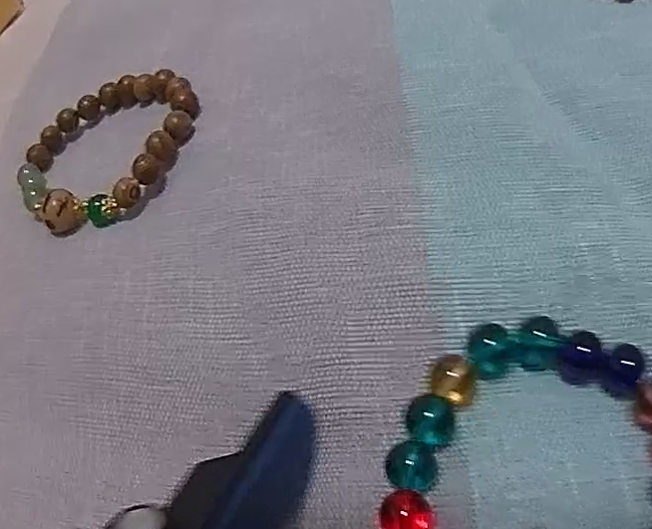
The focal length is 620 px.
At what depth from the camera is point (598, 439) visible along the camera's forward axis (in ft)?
0.330

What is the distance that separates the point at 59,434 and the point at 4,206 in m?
0.085

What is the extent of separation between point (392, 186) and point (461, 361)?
0.047 m

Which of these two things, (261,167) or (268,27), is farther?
(268,27)

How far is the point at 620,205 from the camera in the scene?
0.407 ft

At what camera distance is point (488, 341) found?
11.4cm

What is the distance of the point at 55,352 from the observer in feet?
0.466

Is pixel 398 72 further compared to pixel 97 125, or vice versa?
pixel 97 125

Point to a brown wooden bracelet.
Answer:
(111,148)

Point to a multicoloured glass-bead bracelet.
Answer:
(541, 494)

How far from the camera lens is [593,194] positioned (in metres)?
0.127

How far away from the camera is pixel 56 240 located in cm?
16.3

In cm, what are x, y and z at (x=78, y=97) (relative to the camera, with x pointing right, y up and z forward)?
(-9.1, 5.7, 20.1)

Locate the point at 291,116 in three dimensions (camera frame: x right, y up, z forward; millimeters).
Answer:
(-10, 40, 164)

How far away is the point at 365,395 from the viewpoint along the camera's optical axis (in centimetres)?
11.7

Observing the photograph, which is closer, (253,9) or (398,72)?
(398,72)

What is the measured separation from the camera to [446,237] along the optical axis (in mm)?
131

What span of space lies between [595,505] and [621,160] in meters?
0.080

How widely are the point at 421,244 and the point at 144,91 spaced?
4.16 inches
